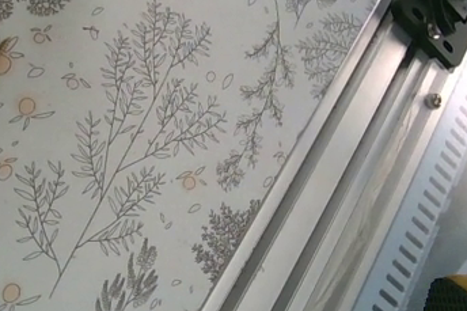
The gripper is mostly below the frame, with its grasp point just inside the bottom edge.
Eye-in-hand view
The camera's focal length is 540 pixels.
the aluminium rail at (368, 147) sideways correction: right by 13cm
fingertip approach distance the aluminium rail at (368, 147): 24cm
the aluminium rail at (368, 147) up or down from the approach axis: down
